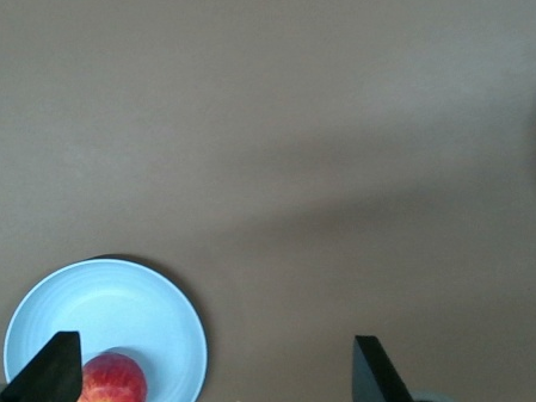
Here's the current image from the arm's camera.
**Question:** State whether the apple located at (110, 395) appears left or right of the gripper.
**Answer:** Left

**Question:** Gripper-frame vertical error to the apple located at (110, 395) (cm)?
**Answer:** 15.2 centimetres down

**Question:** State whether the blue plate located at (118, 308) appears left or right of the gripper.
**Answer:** Left

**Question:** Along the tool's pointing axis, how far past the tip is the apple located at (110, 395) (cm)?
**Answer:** Approximately 24.7 centimetres

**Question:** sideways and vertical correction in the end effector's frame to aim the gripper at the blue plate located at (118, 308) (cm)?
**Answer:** 12.3 centimetres left; 8.9 centimetres down

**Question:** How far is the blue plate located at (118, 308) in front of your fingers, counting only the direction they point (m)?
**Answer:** Approximately 0.305 metres

